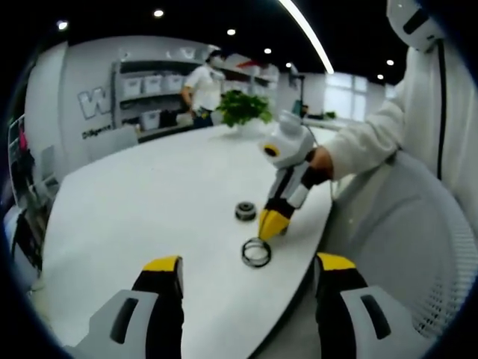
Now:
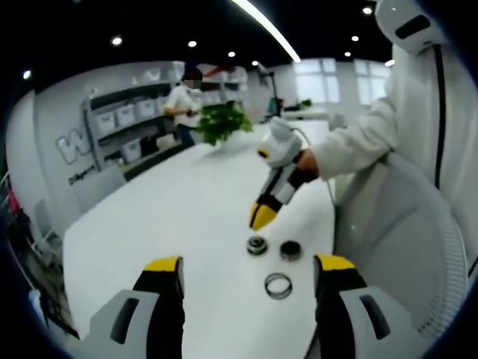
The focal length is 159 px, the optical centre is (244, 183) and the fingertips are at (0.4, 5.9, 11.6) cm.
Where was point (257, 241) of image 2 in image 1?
[247, 206]
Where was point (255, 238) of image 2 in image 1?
[246, 203]
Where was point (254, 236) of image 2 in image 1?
[244, 201]
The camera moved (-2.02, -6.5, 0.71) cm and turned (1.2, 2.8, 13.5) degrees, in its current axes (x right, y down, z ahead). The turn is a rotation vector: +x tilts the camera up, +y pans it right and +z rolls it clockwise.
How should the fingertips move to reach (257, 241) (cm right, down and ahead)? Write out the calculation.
Same point in image 1: (247, 206)
Lens distortion: too large to triangulate
Depth ≈ 30.1 cm
Right of the camera ≈ 2.7 cm
Down from the camera ≈ 11.5 cm
Offset = (right, down, depth) − fingertips = (2.7, 11.5, 30.1) − (0.4, 5.9, 11.6) = (2.3, 5.6, 18.5) cm
If I closed now, would that point be between the fingertips? no
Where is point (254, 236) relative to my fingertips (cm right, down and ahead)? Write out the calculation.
Same point in image 1: (244, 201)
Lens distortion: too large to triangulate
Depth ≈ 31.2 cm
Right of the camera ≈ 2.0 cm
Down from the camera ≈ 10.8 cm
Offset = (right, down, depth) − fingertips = (2.0, 10.8, 31.2) − (0.4, 5.9, 11.6) = (1.6, 4.9, 19.6) cm
If I closed now, would that point be between the fingertips? no
